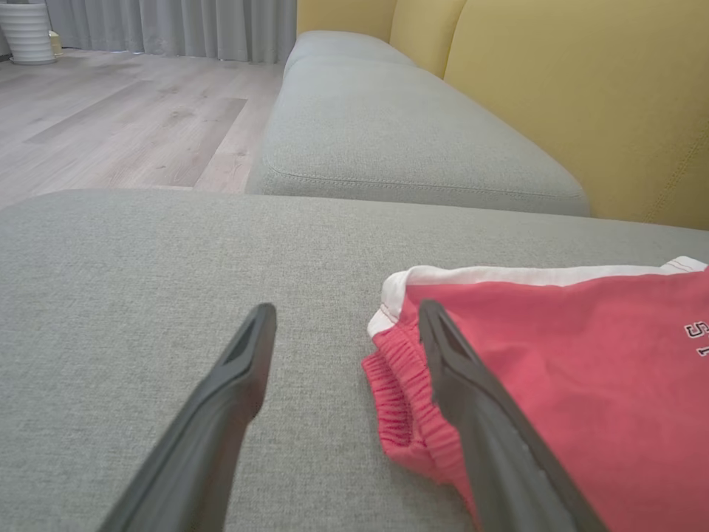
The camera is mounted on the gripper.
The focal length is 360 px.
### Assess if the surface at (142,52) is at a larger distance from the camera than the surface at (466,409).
yes

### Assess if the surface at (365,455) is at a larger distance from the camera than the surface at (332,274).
no

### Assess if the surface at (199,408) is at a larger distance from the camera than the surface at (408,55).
no

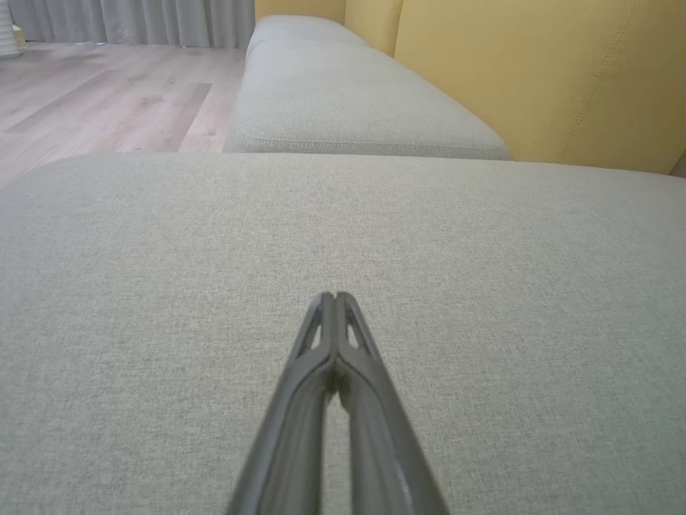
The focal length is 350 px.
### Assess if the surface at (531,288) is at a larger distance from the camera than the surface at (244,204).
no

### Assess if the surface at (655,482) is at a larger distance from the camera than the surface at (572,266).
no

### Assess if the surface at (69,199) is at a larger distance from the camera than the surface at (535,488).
yes

